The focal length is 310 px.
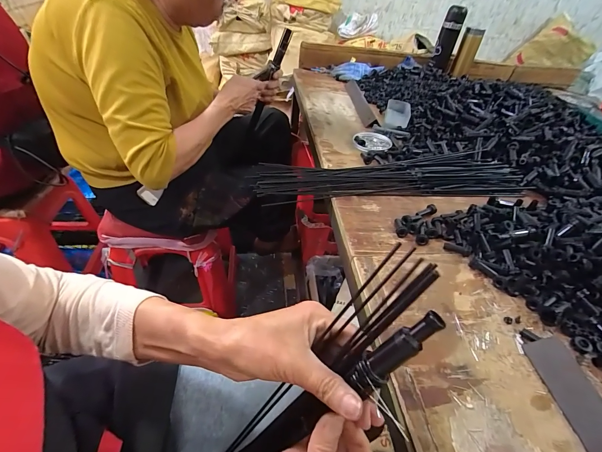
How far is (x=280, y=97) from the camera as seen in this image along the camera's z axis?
1158 mm

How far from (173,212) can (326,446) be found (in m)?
0.65

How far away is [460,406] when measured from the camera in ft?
1.02

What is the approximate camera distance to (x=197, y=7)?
0.61m

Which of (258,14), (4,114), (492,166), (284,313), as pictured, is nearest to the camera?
(284,313)

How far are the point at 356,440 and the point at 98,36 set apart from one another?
2.226 ft

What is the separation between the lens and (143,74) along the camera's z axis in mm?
551

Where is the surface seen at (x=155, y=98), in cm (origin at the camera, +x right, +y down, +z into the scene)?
(-27.4, -23.9, 57.4)

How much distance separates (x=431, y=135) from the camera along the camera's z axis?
735 millimetres

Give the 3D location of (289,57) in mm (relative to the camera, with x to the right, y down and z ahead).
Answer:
(-76, -1110, 2009)

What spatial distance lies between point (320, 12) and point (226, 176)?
165.1cm

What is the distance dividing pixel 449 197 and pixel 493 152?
20.6 centimetres

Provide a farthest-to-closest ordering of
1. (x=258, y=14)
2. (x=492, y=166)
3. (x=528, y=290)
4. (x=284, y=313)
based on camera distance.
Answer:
(x=258, y=14) > (x=492, y=166) > (x=528, y=290) > (x=284, y=313)

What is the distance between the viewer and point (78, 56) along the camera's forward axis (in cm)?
54.1

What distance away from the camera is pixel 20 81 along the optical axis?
0.72 metres

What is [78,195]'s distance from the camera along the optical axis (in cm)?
105.9

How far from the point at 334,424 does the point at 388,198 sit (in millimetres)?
415

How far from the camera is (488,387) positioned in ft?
1.07

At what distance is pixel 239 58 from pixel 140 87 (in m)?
1.73

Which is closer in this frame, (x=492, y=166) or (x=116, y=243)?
(x=492, y=166)

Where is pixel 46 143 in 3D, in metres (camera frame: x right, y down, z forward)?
(-0.647, -0.209, 0.775)

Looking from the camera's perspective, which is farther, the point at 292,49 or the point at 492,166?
the point at 292,49
